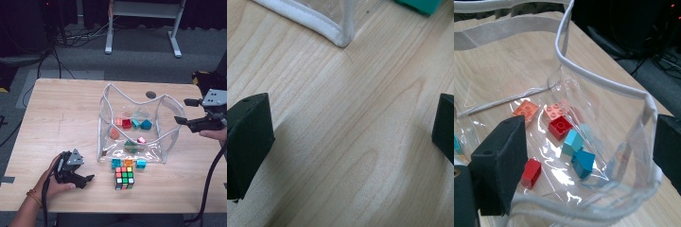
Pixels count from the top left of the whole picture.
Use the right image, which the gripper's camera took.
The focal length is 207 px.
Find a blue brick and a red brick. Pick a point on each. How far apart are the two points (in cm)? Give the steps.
Blue brick: pixel (584, 163), depth ≈ 31.9 cm
Red brick: pixel (560, 127), depth ≈ 37.5 cm
Difference across the image ≈ 6.7 cm
Depth difference = 37.5 − 31.9 = 5.6 cm
Total distance = √(difference across the image² + depth difference²) = √(6.7² + 5.6²) = 8.7 cm
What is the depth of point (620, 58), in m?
1.76
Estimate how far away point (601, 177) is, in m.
0.34
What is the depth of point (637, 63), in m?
1.78
